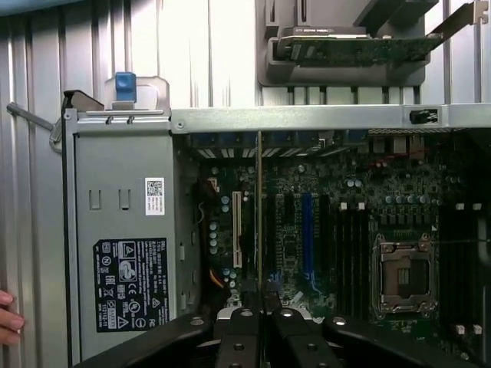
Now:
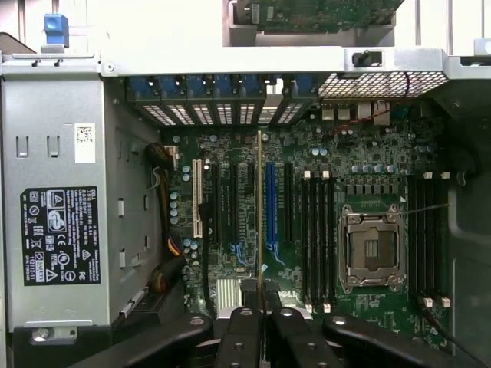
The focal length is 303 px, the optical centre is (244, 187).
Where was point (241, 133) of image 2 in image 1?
[277, 164]
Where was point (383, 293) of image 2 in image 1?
[415, 319]
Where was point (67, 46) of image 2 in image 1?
[135, 101]
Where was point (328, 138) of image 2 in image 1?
[362, 169]
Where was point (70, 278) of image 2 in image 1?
[140, 325]
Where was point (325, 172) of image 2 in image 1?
[361, 204]
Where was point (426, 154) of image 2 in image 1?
[457, 185]
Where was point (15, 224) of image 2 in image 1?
[88, 273]
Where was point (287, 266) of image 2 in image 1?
[322, 293]
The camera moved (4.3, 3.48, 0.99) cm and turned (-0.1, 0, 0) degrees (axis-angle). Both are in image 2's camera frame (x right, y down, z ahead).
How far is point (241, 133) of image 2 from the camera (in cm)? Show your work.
Match in image 1: (277, 164)
Lens distortion: small
Without the rotation = (277, 164) rotated by (0.1, 0, 0) degrees = (277, 163)
Parallax in x = 277 - 241 = 36 px
Pixels from centre = 277 - 244 = 33 px
Depth = (focal length · move right - pixels from centre · move ahead) / parallax = (303 · 4.3 - 33 · 0.99) / 36 = (1302.9 - 32.67) / 36 = 1270.23 / 36 = 35.3 cm
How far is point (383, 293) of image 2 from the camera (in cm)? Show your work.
Match in image 1: (415, 319)
Lens distortion: small
Without the rotation = (415, 319) rotated by (0.1, 0, 0) degrees = (415, 318)
Parallax in x = 415 - 383 = 32 px
Pixels from centre = 415 - 244 = 171 px
Depth = (focal length · move right - pixels from centre · move ahead) / parallax = (303 · 4.3 - 171 · 0.99) / 32 = (1302.9 - 169.29) / 32 = 1133.61 / 32 = 35.4 cm
